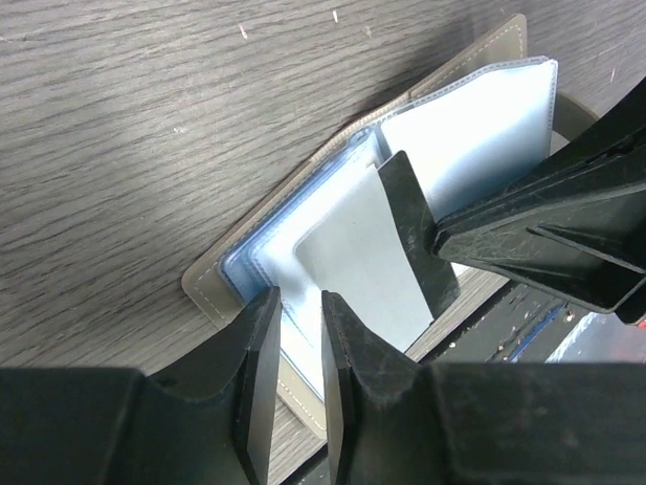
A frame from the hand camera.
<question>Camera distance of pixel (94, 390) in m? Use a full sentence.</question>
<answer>The camera is separated from pixel (94, 390) by 0.032 m.</answer>
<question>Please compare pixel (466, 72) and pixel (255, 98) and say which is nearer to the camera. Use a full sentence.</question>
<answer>Between pixel (466, 72) and pixel (255, 98), the one more in the foreground is pixel (255, 98).</answer>
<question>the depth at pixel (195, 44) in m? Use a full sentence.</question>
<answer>The estimated depth of pixel (195, 44) from the camera is 0.115 m.</answer>
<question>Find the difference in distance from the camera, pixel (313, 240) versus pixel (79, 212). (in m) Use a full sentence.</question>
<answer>The additional distance from the camera to pixel (313, 240), beyond pixel (79, 212), is 0.044 m.</answer>
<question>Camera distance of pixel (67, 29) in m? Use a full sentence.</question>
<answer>In camera coordinates, pixel (67, 29) has a depth of 0.096 m.</answer>
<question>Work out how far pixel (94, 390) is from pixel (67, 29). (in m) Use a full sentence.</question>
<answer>The Euclidean distance from pixel (94, 390) to pixel (67, 29) measures 0.094 m.</answer>
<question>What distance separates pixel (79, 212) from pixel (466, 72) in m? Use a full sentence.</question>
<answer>The distance of pixel (79, 212) from pixel (466, 72) is about 0.144 m.</answer>
